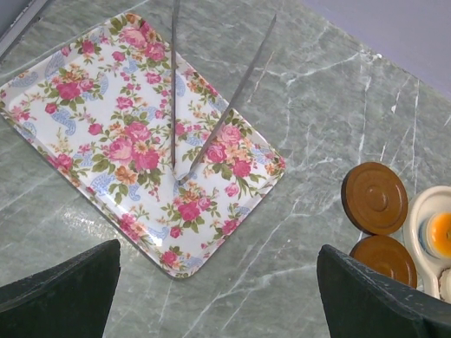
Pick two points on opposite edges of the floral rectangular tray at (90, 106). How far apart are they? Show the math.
True size ≈ 30.0 cm
Edge pixels: (57, 52), (236, 227)
Size in the image = √((236 - 57)² + (227 - 52)²) = 250 px
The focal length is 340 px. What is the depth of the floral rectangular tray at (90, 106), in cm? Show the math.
Distance = focal length × true size / size in the image = 340 × 30.0 / 250 = 40.8 cm
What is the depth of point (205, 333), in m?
0.39
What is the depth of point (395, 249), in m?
0.48
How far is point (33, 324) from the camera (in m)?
0.09
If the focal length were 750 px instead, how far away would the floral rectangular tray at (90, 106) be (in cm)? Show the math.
Distance = focal length × true size / size in the image = 750 × 30.0 / 250 = 90.0 cm
